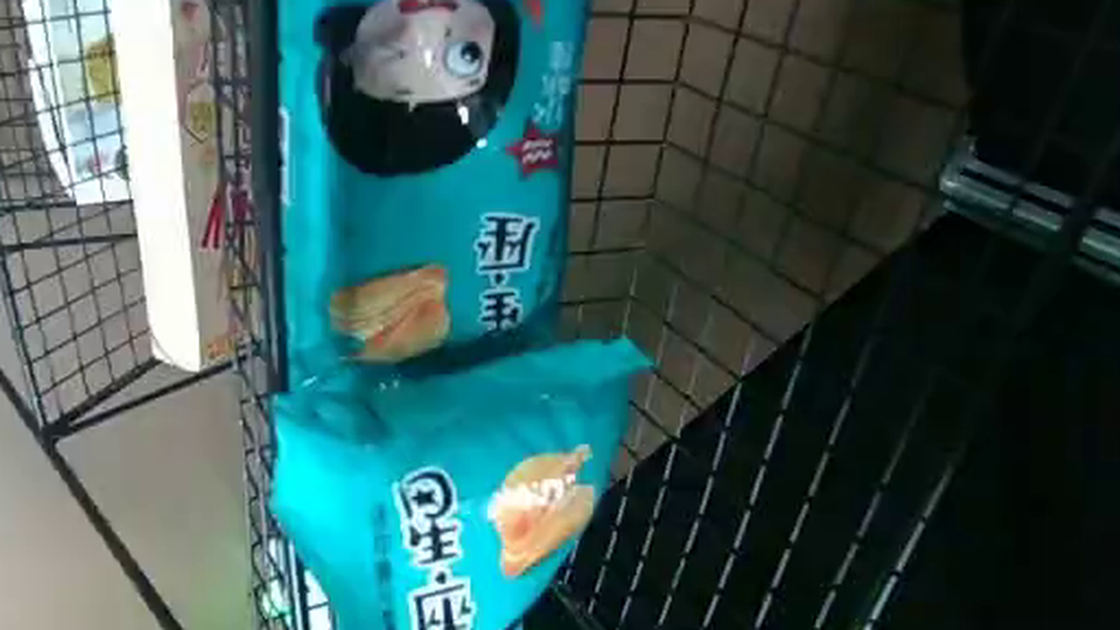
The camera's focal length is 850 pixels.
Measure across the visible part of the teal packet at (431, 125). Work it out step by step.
True span ≈ 4.8 cm
Opposite edges: (283, 125), (572, 125)
Span in the image = 572 - 283 = 289 px
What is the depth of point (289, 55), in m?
0.122
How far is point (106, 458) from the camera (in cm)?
56.5
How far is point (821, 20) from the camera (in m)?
0.643
